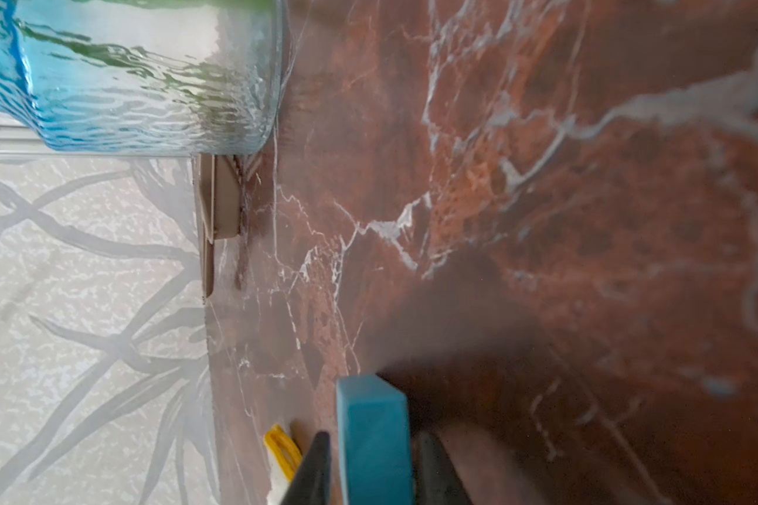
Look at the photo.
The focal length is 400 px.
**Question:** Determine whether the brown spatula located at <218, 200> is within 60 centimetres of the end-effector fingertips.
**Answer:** yes

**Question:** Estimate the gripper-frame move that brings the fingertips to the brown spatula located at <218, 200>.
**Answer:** Measured from the fingertips in the gripper frame, the brown spatula located at <218, 200> lies 124 millimetres to the left, 38 millimetres down and 224 millimetres forward.

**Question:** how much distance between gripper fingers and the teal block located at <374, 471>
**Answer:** The fingertips are 6 millimetres from the teal block located at <374, 471>.

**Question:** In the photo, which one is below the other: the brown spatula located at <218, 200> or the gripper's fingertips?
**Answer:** The gripper's fingertips appear below the brown spatula located at <218, 200> in the photo.

